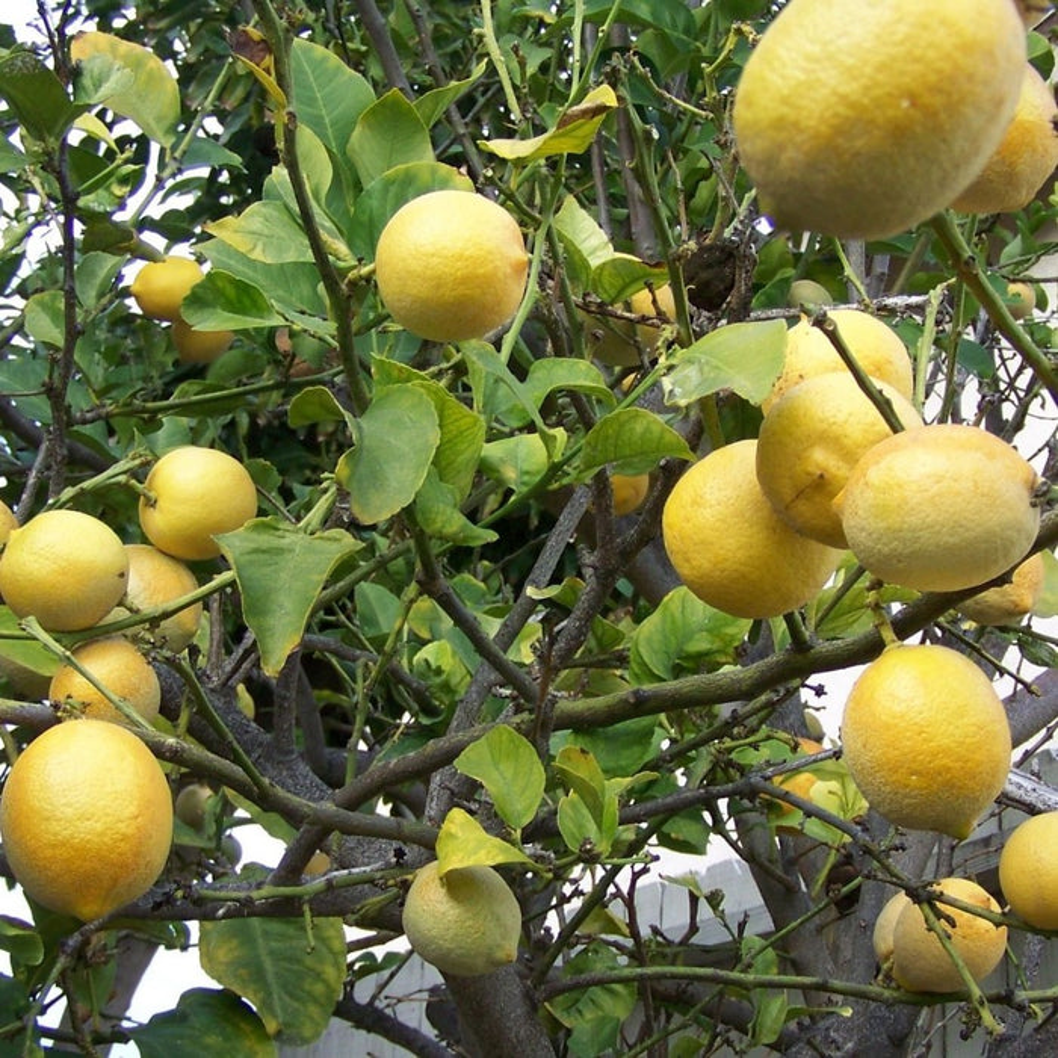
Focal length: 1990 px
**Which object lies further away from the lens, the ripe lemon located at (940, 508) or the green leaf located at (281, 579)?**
The green leaf is more distant.

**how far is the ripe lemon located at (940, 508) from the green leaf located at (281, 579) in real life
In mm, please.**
Somewhere around 349 millimetres.

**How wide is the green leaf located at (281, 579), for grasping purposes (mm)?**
Roughly 46 millimetres.

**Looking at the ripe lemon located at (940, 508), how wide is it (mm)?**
That'd be about 68 millimetres.

